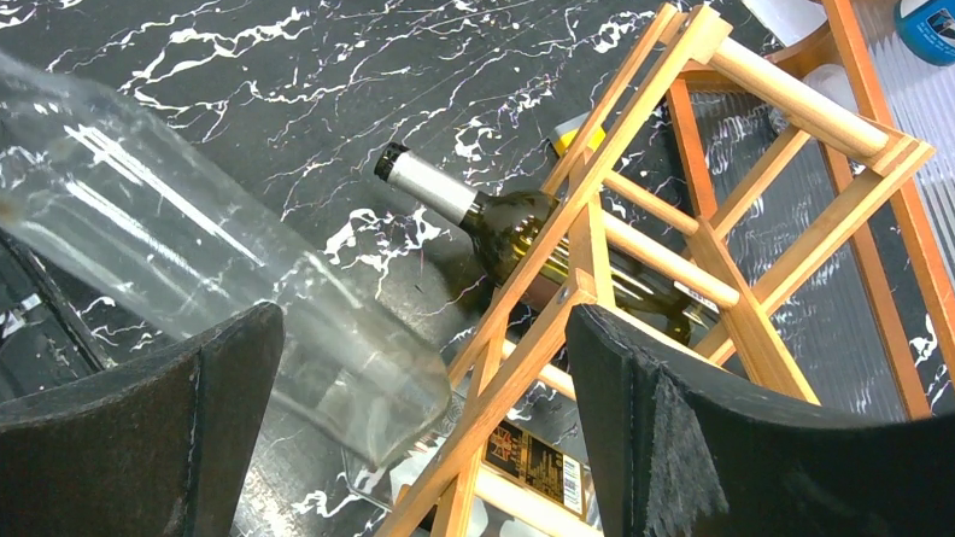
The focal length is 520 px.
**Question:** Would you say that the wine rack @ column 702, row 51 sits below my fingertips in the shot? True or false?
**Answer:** False.

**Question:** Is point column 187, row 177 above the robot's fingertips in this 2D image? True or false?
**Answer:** True.

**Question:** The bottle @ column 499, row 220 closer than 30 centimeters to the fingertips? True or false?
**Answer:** True.

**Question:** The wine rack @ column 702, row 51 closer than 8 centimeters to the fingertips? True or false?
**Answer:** False.

